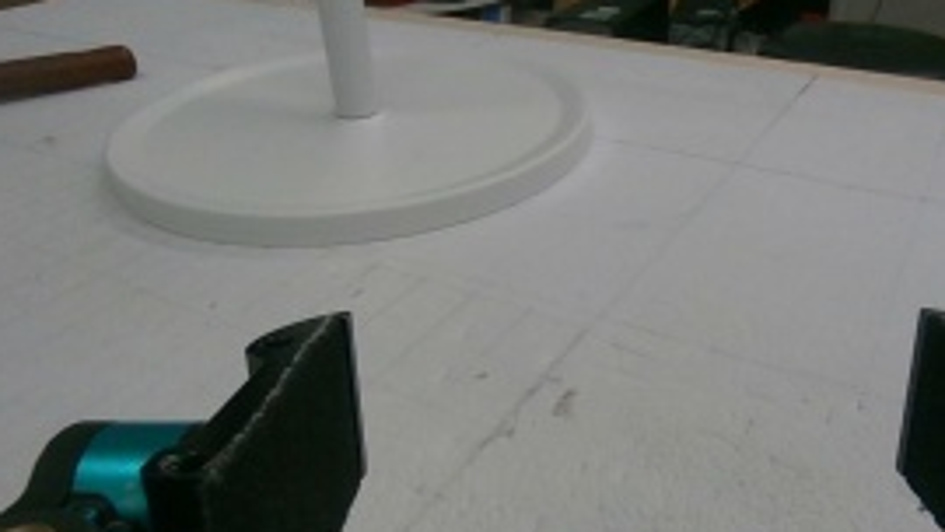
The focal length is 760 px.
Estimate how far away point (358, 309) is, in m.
0.23
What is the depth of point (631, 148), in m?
0.33
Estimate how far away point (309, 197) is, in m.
0.27
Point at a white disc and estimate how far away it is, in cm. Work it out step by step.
Position in the image: (239, 166)
Edges: (109, 159), (585, 142)
Size in the image = √((585 − 109)² + (159 − 142)²) = 476 px
Physical size ≈ 19.1 cm
Distance from the camera = focal length × physical size ÷ size in the image = 760 × 19.1 ÷ 476 = 30.5 cm
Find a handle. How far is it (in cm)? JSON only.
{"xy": [29, 75], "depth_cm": 40.0}
